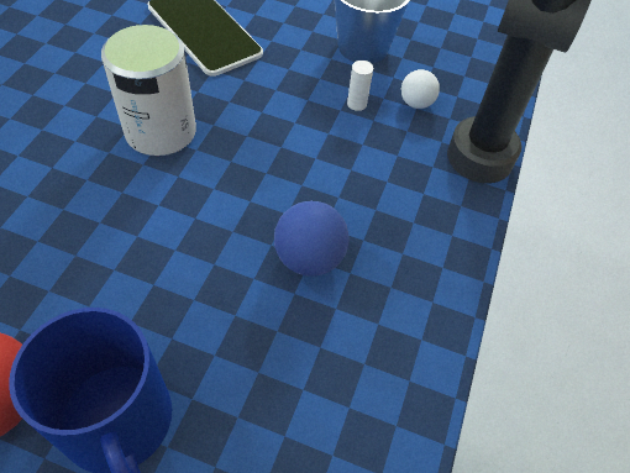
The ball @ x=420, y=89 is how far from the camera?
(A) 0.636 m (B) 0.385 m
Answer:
(A) 0.636 m
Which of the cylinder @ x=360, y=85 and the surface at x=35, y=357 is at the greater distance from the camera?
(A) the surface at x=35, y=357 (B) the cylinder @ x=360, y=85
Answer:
(B) the cylinder @ x=360, y=85
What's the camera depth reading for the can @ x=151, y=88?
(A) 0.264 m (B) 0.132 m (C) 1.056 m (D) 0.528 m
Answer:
(D) 0.528 m
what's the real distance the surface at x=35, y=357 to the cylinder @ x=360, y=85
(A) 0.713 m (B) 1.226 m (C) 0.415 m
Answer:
(C) 0.415 m
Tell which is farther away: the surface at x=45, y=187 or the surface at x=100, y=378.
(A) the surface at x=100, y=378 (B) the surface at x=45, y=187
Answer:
(B) the surface at x=45, y=187
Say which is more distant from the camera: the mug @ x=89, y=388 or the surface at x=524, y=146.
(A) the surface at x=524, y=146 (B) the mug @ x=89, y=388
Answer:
(A) the surface at x=524, y=146
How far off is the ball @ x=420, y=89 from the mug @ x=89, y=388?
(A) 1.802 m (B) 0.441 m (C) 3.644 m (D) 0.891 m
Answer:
(B) 0.441 m
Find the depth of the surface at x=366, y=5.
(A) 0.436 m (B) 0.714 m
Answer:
(B) 0.714 m
